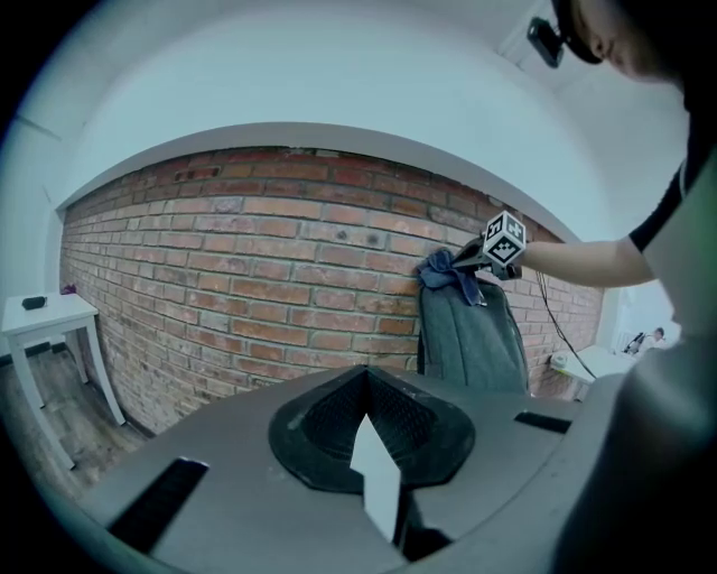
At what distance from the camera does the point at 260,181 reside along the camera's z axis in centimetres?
40.1

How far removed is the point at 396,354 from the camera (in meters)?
0.47

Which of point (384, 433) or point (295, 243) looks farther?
point (295, 243)

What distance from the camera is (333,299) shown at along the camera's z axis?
44.5cm

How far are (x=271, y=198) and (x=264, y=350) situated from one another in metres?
0.43

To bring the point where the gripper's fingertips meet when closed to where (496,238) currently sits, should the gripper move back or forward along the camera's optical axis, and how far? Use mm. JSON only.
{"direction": "forward", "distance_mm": 160}

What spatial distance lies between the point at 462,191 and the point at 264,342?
2.551ft

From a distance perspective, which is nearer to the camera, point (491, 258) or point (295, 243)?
point (491, 258)

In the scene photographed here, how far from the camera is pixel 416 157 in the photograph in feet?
1.20

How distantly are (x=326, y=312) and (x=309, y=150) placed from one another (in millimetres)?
475

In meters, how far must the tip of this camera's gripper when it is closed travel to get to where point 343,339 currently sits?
0.36

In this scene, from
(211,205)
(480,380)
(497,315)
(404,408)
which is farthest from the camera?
(211,205)

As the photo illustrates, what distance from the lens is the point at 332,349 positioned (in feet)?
1.48

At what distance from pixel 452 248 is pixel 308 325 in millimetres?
483

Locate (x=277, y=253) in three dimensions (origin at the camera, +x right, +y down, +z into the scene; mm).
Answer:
(-222, -83, 421)

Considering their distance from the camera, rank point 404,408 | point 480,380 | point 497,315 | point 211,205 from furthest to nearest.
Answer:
point 211,205
point 497,315
point 480,380
point 404,408

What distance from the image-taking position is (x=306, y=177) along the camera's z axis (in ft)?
1.37

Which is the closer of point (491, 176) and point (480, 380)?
point (480, 380)

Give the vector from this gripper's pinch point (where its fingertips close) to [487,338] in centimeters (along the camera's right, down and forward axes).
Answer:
(25.6, 5.7, 18.1)

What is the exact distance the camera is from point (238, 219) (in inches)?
15.79

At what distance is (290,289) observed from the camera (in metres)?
0.43

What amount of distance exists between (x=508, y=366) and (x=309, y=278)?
49.6 cm

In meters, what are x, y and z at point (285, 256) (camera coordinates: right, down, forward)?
(-0.200, -0.077, 0.424)

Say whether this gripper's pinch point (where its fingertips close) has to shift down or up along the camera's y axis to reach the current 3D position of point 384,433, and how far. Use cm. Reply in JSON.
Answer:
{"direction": "down", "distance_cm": 4.1}

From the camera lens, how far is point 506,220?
0.26 m

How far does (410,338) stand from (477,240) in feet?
1.07

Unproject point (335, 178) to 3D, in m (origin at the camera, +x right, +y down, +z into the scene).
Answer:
(-0.069, -0.299, 0.426)
